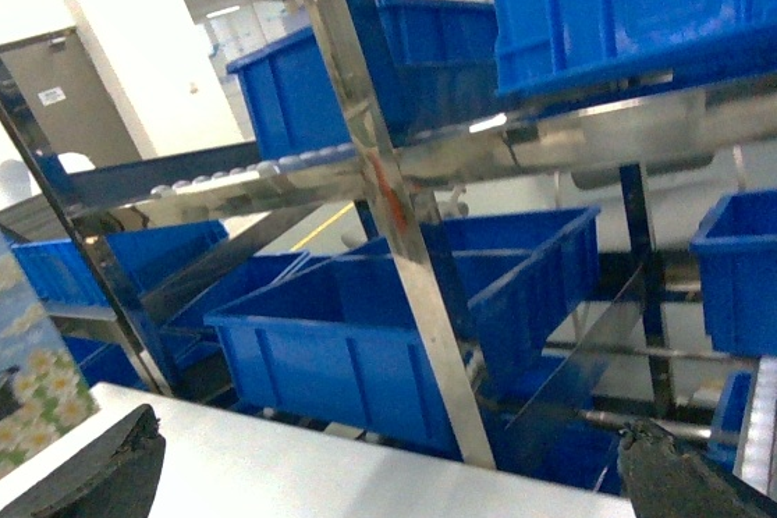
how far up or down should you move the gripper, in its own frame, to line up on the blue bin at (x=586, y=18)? Move the gripper 5.2 centimeters up.
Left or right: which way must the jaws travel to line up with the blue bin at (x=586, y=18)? My answer: right.
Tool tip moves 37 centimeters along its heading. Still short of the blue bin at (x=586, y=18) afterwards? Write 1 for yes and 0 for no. 0
